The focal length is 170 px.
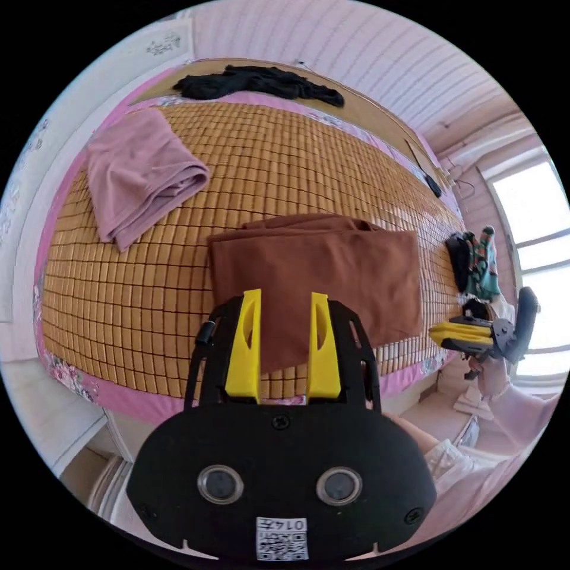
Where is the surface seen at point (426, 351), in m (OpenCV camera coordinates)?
(0.551, 0.241, 0.505)

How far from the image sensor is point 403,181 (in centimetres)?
59.7

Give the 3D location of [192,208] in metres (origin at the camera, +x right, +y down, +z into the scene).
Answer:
(-0.211, -0.180, 0.308)

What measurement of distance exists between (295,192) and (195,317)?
372 mm

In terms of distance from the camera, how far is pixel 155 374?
254 millimetres

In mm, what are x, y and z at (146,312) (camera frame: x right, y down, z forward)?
(-280, 44, 261)

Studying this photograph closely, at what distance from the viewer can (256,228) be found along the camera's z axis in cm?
32.8

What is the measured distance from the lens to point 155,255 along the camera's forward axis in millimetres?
274

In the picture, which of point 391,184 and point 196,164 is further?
point 391,184

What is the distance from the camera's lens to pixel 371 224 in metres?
0.419

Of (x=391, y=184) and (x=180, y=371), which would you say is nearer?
(x=180, y=371)

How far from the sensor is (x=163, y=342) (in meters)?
0.268

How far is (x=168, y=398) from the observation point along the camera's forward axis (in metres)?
0.256

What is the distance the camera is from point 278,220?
35.0 centimetres

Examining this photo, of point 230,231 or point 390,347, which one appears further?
point 390,347

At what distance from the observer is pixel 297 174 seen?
1.309 feet

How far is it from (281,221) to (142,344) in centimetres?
39.6

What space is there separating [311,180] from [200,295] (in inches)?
16.13

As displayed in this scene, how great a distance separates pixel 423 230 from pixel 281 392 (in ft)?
2.769

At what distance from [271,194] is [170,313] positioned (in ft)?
1.134

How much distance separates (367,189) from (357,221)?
20.5cm
